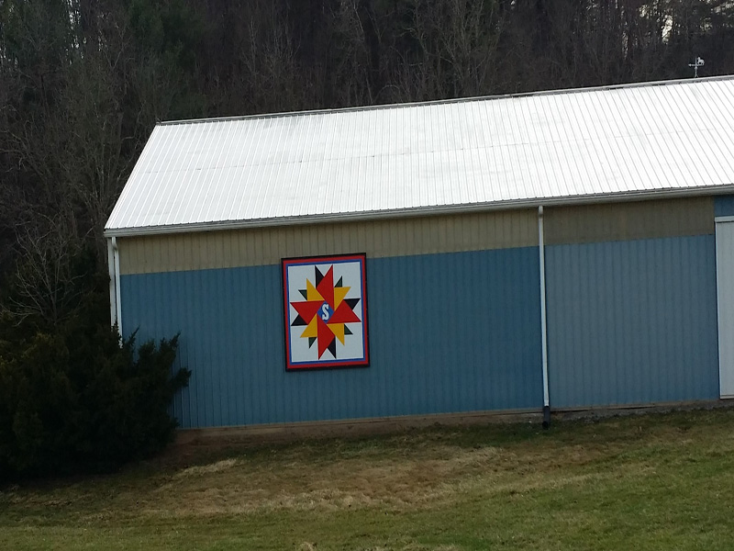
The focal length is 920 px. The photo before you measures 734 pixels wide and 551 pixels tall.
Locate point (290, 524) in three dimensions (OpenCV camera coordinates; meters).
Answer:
(-0.85, 2.75, 10.16)

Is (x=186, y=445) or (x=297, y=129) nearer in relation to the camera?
(x=186, y=445)

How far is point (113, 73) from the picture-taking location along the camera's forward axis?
28734mm

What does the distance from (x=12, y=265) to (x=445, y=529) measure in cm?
2192

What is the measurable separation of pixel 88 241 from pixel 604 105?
14159mm

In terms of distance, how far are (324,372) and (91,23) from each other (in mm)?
23630

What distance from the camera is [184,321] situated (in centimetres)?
1420

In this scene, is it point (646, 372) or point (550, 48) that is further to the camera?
point (550, 48)

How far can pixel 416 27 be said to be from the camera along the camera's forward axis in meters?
35.8

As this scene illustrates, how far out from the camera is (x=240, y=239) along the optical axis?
14133 millimetres

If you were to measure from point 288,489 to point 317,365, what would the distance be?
271 cm

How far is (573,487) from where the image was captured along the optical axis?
10.2m

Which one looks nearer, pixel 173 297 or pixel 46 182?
pixel 173 297

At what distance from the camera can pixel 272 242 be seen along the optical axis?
46.2 feet

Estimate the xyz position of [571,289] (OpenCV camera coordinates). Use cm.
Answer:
(304, 21, 1368)

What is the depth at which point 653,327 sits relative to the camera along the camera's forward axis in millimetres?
13617

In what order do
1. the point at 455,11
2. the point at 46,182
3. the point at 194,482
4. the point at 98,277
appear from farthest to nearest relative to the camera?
the point at 455,11 → the point at 46,182 → the point at 98,277 → the point at 194,482

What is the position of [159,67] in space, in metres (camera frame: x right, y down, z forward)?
(-6.96, -6.96, 30.80)

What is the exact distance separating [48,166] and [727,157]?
65.8 feet

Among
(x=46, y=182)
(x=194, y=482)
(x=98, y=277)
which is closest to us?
(x=194, y=482)

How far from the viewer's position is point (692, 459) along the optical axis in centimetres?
1060

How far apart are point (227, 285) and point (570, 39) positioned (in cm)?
2803

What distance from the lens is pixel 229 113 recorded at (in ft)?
109
